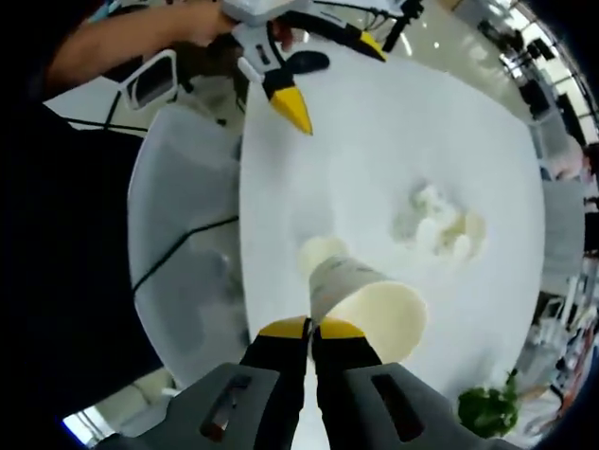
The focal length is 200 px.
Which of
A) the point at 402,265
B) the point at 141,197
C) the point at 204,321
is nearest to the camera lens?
the point at 141,197

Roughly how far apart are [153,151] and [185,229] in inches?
4.95

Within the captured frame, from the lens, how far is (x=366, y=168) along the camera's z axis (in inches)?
13.52

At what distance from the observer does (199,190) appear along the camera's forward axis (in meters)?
0.286

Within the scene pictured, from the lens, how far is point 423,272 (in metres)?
0.342

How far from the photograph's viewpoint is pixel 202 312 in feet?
0.948

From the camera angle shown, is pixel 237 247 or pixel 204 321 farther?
pixel 237 247

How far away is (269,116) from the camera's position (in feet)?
1.123

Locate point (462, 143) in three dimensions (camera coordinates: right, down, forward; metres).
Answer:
(0.407, -0.210, 0.351)

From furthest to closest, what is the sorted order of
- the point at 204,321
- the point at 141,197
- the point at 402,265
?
the point at 402,265 > the point at 204,321 > the point at 141,197

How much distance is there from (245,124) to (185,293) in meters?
0.315

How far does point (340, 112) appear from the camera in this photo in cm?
34.5

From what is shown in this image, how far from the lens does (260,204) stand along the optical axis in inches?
13.33

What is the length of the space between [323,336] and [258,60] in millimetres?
207

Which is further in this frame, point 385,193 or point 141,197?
point 385,193

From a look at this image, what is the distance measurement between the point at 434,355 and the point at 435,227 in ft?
1.178

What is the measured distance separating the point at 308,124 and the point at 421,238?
0.751ft

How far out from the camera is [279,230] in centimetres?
33.8

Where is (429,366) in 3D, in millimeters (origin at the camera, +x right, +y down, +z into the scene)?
(329, 364, 339)

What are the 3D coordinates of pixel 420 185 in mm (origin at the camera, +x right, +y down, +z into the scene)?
(242, -81, 345)

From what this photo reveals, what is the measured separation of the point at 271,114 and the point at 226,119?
2.876ft

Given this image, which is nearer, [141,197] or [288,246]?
[141,197]

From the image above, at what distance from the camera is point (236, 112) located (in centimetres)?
101.9
